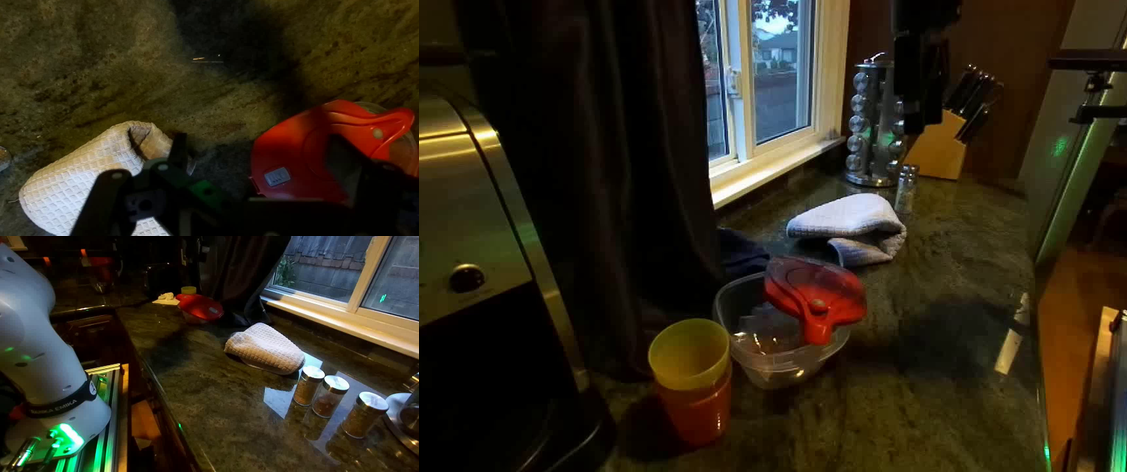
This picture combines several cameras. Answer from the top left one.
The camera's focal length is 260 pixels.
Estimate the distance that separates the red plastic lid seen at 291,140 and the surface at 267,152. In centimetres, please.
4.0 centimetres

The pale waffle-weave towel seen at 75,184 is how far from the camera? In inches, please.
15.2 inches

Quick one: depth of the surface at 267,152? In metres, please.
0.383 metres

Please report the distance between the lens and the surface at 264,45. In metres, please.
0.424 metres

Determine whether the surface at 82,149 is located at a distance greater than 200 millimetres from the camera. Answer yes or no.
Yes

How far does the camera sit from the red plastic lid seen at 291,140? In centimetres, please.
37.1 centimetres

